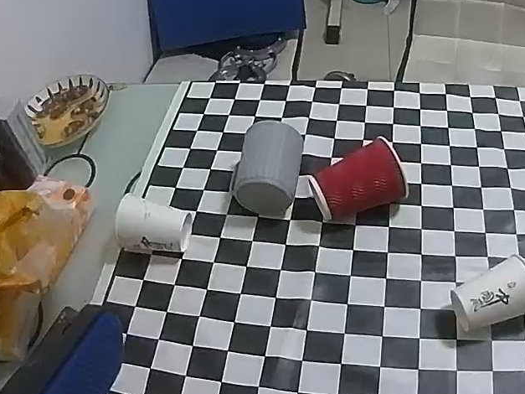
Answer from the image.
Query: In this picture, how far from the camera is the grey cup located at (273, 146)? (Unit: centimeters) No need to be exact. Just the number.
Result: 70
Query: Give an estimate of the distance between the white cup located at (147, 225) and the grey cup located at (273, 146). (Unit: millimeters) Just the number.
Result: 200
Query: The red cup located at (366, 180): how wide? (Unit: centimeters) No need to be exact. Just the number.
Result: 8
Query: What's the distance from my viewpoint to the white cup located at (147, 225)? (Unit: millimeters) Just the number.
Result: 636
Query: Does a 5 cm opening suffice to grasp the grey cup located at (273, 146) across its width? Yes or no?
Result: no
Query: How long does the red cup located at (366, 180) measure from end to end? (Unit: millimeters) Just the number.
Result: 119
